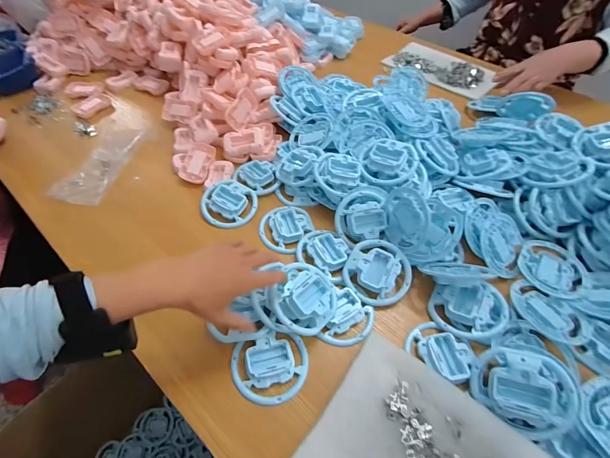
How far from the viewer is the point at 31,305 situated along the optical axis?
0.23 m

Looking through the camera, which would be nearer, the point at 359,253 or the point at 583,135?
the point at 359,253

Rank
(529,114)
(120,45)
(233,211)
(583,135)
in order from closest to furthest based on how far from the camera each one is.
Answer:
(233,211) → (583,135) → (529,114) → (120,45)

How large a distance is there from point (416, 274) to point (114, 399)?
0.95 meters

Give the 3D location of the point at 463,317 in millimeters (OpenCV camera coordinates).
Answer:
(225, 127, 450)

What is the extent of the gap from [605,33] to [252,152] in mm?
888

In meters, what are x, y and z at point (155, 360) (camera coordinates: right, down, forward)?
(-0.211, 0.185, 0.414)

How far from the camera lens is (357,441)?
36.7cm

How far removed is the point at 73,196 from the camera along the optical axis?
555 mm

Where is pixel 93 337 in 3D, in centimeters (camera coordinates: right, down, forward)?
(-20.0, 10.2, 27.4)

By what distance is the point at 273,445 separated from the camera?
1.196 ft

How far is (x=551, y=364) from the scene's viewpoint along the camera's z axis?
38.6 cm

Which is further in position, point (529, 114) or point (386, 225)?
point (529, 114)

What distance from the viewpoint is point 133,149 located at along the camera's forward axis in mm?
637

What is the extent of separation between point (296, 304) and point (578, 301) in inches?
16.95

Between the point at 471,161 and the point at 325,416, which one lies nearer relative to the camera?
the point at 325,416

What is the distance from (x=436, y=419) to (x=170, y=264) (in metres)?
0.37

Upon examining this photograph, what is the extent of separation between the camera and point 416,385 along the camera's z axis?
0.41 metres

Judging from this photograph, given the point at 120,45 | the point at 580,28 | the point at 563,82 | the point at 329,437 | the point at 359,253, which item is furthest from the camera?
the point at 563,82

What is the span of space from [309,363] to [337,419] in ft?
0.25

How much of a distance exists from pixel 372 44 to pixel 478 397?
1070mm

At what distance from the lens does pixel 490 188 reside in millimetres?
574

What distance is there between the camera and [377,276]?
47.1 centimetres
